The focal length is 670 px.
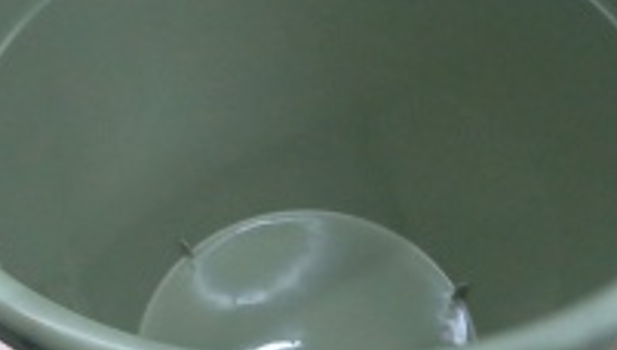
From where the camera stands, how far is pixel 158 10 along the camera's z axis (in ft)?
0.81

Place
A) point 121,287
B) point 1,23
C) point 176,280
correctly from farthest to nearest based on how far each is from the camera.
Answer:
point 176,280 > point 121,287 > point 1,23

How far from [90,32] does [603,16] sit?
168 mm

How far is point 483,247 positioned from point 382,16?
9.6cm

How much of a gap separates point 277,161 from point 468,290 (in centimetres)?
9.5

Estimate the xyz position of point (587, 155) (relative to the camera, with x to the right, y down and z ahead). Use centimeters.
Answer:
(8.7, -0.6, 21.8)

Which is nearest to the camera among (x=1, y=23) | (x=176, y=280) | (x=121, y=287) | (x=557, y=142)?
(x=1, y=23)

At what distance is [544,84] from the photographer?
23.3 cm

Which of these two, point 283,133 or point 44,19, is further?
point 283,133

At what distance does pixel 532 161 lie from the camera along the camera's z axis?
240mm

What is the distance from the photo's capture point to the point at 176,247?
28.5 cm

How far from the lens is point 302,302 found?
28.1 cm

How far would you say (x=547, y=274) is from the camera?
22.6 centimetres

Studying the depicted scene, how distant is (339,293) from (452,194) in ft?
0.20

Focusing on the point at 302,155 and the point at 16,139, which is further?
the point at 302,155

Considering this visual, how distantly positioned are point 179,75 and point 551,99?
0.441ft

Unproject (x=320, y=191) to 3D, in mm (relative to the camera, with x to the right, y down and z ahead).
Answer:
(5, 8, 297)

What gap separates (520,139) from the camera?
24.4 centimetres

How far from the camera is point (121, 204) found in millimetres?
256

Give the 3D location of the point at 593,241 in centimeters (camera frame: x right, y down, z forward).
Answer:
(8.4, 2.0, 20.5)

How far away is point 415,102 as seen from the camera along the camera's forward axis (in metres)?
0.27

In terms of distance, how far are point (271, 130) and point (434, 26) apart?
0.08m

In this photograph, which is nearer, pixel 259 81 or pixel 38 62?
pixel 38 62
